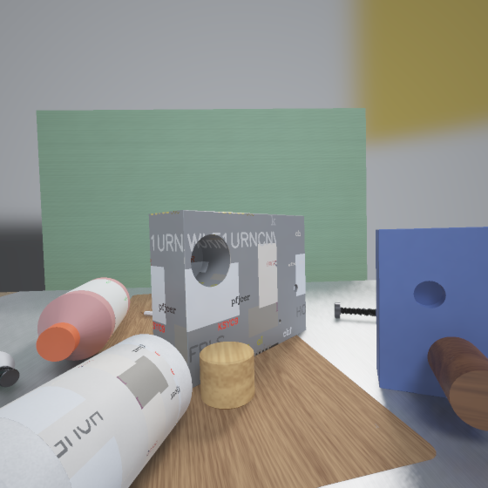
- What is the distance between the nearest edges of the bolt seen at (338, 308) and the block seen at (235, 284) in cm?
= 6.3
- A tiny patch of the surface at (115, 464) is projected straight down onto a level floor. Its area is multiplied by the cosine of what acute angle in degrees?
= 81
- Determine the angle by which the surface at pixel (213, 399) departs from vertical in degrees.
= 0
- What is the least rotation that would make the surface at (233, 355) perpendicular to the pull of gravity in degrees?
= 0
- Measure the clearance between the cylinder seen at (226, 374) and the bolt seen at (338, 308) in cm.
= 21.0
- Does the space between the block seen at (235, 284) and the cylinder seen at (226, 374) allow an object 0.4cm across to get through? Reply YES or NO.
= YES.
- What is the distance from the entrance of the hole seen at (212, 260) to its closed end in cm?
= 4.0
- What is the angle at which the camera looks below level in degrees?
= 2
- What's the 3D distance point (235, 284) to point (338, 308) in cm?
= 20.2
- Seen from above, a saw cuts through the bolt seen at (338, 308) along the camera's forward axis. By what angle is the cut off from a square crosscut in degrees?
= 19
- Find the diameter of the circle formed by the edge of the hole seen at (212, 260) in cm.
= 4.6
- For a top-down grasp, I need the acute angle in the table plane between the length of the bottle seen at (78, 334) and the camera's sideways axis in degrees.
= 78
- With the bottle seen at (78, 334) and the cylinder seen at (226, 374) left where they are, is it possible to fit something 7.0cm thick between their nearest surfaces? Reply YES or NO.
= YES.
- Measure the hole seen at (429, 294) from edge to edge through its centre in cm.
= 2.1
